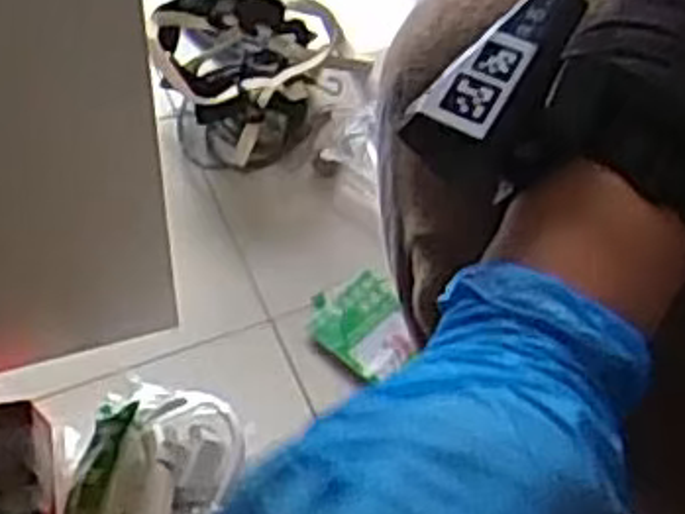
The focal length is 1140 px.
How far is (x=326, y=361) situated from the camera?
90.9 centimetres

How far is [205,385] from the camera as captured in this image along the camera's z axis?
33.82 inches

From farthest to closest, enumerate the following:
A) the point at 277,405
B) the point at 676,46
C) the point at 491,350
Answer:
the point at 277,405 > the point at 676,46 > the point at 491,350

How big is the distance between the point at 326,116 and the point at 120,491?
1.350ft

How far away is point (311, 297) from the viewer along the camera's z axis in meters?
0.953

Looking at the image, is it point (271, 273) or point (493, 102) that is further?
point (271, 273)

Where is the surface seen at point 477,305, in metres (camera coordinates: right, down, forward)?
(0.040, 0.014, 0.355)

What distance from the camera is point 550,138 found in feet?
1.218

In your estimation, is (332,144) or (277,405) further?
(332,144)

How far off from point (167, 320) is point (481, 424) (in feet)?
1.839

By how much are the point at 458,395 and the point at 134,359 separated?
0.630 metres

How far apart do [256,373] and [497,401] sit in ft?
1.914

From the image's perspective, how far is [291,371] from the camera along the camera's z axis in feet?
2.920

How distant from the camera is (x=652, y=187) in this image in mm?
374

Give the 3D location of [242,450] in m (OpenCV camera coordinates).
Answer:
(-0.073, 0.139, 0.831)

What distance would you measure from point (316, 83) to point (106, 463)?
397 mm

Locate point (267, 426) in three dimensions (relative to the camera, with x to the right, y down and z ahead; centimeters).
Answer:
(-5.6, 12.4, 84.2)

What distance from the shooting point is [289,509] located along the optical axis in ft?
0.929

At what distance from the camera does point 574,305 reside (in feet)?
1.132

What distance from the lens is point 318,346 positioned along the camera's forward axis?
36.19 inches

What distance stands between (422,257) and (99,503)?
0.418 m

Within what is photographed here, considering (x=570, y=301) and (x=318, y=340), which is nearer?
(x=570, y=301)

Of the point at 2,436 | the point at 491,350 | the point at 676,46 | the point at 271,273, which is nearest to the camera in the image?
the point at 491,350
